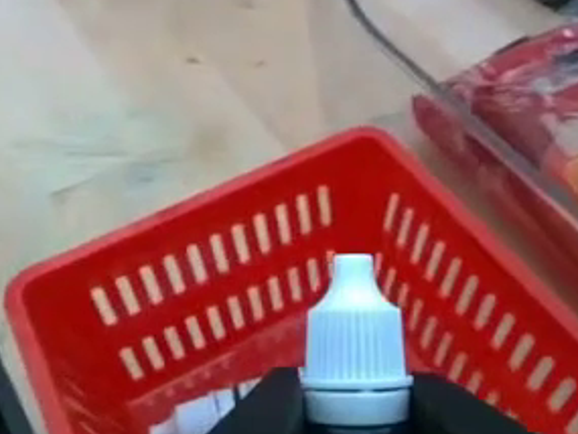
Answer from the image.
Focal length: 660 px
Suppose the right side of the image were blacked out. Would the part of the red basket at pixel <155, 317> be hidden?
No.
Suppose the image is mirrored across its horizontal midline. Is the red basket at pixel <155, 317> then right or left of centre?
Left.
